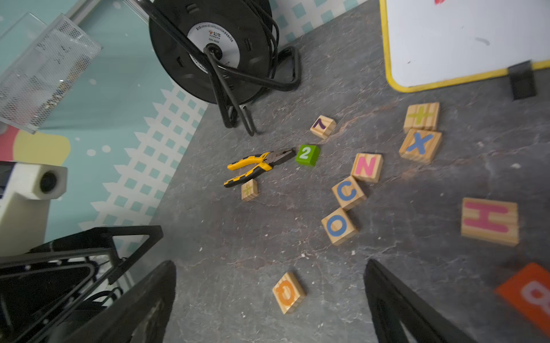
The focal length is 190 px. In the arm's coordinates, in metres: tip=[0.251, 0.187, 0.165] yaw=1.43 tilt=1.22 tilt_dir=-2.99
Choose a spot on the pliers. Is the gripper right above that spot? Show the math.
Pliers: at (270, 159)
Going straight down, the gripper lands at: (369, 302)
Gap right in the image ~ -0.109 m
Gap up in the image ~ 0.215 m
Image right, in the arm's axes = (cos(yaw), sin(yaw)) = (cos(1.43), sin(1.43)) = (0.140, 0.990)
Image up, in the arm's axes = (-sin(yaw), cos(yaw)) = (-0.990, 0.140)
Move = gap right * image right + gap up * image up = -0.109 * (0.140, 0.990) + 0.215 * (-0.990, 0.140) = (-0.228, -0.078) m
Goal = tip + move = (0.251, 0.187) + (-0.228, -0.078) = (0.023, 0.109) m
Length of the move = sqrt((-0.228)**2 + (-0.078)**2) = 0.241 m
Lined up (within 0.02 m)? 0.241 >= 0.02, so no
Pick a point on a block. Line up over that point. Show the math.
Block: at (489, 217)
Going straight down, the gripper lands at: (369, 302)
Gap right in the image ~ 0.113 m
Gap up in the image ~ 0.048 m
Image right, in the arm's axes = (cos(yaw), sin(yaw)) = (cos(1.43), sin(1.43)) = (0.140, 0.990)
Image up, in the arm's axes = (-sin(yaw), cos(yaw)) = (-0.990, 0.140)
Move = gap right * image right + gap up * image up = 0.113 * (0.140, 0.990) + 0.048 * (-0.990, 0.140) = (-0.032, 0.119) m
Goal = tip + move = (0.251, 0.187) + (-0.032, 0.119) = (0.219, 0.306) m
Length of the move = sqrt((-0.032)**2 + 0.119**2) = 0.123 m
Lined up before moving (within 0.02 m)? 0.123 >= 0.02, so no
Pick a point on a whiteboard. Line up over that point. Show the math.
Whiteboard: at (451, 42)
Going straight down, the gripper lands at: (369, 302)
Gap right in the image ~ 0.158 m
Gap up in the image ~ 0.197 m
Image right, in the arm's axes = (cos(yaw), sin(yaw)) = (cos(1.43), sin(1.43)) = (0.140, 0.990)
Image up, in the arm's axes = (-sin(yaw), cos(yaw)) = (-0.990, 0.140)
Move = gap right * image right + gap up * image up = 0.158 * (0.140, 0.990) + 0.197 * (-0.990, 0.140) = (-0.173, 0.184) m
Goal = tip + move = (0.251, 0.187) + (-0.173, 0.184) = (0.078, 0.371) m
Length of the move = sqrt((-0.173)**2 + 0.184**2) = 0.253 m
Lined up before moving (within 0.02 m)? 0.253 >= 0.02, so no
